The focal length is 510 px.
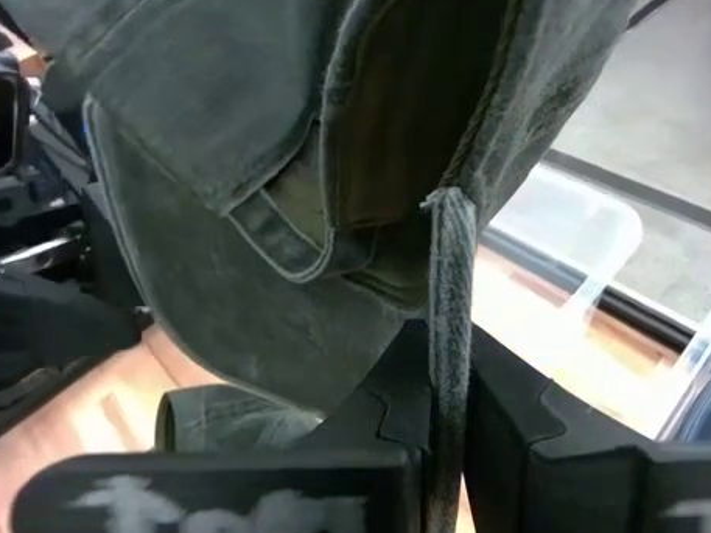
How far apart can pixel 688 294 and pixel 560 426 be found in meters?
1.613

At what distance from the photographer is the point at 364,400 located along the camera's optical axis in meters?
0.070

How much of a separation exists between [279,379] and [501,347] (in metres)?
0.082

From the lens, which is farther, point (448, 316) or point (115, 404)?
point (115, 404)

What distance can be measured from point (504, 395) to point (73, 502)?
53 mm

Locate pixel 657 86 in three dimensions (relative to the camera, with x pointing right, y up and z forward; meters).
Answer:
(1.257, 0.752, 1.978)

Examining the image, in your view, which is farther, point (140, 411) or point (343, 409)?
point (140, 411)

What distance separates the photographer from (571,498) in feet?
0.161

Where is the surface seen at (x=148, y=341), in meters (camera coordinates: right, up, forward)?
(-0.239, -0.087, 0.611)

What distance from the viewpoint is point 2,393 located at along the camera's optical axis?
1.882 ft

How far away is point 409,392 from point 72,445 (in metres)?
0.577

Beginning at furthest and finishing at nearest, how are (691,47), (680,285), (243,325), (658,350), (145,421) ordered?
1. (691,47)
2. (680,285)
3. (145,421)
4. (658,350)
5. (243,325)

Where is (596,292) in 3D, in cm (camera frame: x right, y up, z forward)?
(17.2, -1.9, 34.6)

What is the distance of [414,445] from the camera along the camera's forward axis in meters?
0.058

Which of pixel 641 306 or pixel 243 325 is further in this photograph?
pixel 641 306

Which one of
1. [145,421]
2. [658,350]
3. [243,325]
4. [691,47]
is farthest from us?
[691,47]

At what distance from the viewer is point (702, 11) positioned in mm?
2285

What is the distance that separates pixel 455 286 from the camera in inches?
2.91

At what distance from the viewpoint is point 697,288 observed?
4.520ft

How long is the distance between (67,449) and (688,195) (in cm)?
178.6

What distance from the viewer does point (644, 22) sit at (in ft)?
7.669

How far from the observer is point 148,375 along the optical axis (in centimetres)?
57.8

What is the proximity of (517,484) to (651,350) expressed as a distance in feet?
1.551
